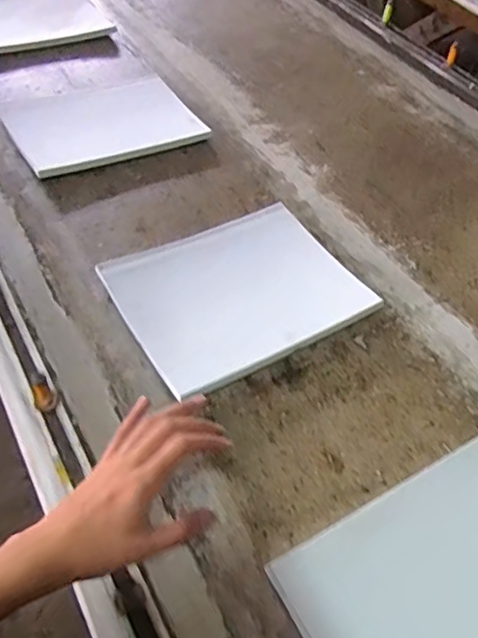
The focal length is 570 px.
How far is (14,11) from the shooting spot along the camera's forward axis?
109.4cm

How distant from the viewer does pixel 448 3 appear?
1400 millimetres

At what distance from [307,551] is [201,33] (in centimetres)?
97.7

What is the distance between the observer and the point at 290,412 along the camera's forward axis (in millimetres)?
583

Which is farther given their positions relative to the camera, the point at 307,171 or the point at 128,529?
the point at 307,171

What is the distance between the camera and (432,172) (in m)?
0.867

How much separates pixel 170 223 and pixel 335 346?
10.70 inches

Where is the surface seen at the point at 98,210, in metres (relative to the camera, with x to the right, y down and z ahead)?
(-0.185, -0.144, 0.756)

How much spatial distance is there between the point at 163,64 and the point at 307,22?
1.203 feet

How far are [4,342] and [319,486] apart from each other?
13.74 inches

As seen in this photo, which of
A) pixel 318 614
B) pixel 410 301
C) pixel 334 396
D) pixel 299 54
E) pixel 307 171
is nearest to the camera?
pixel 318 614

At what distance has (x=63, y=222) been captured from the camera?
2.433 ft

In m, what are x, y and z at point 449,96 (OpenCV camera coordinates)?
(0.396, -0.418, 1.051)

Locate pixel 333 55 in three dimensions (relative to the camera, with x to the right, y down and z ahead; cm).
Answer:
(18.5, -51.4, 109.2)

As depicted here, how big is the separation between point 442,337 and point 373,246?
0.161m

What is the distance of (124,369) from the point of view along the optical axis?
0.602m

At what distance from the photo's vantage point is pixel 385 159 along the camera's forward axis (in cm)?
87.5

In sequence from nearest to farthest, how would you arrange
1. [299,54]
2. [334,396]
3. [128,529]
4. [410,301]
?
1. [128,529]
2. [334,396]
3. [410,301]
4. [299,54]

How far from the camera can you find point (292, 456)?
557 mm

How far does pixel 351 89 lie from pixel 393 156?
0.192 meters

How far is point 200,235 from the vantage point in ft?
2.395

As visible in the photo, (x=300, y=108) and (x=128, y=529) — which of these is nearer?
(x=128, y=529)

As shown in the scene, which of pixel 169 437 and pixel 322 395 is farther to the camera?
pixel 322 395
